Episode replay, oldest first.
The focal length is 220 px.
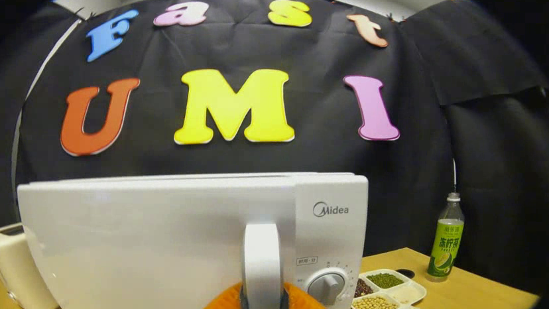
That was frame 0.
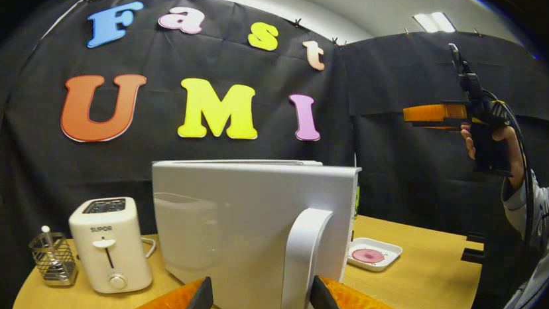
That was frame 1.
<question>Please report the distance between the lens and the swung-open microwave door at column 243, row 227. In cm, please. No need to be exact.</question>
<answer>Somewhere near 18 centimeters.</answer>
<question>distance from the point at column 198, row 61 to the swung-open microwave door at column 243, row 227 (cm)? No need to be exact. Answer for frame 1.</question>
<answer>Somewhere around 85 centimeters.</answer>
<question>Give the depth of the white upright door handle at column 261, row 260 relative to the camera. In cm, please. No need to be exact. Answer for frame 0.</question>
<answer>Maybe 10 centimeters.</answer>
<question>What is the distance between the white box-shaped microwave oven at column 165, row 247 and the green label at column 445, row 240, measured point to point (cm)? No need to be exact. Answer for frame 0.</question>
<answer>~43 centimeters</answer>
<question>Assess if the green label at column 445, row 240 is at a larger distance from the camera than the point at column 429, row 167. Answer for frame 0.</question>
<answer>No</answer>
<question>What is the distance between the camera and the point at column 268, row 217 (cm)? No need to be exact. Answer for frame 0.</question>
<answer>The point at column 268, row 217 sits about 14 centimeters away.</answer>
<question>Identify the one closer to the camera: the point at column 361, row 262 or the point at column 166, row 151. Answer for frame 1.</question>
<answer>It looks like the point at column 361, row 262 is nearer.</answer>
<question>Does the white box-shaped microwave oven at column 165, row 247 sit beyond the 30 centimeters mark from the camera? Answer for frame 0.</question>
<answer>No</answer>
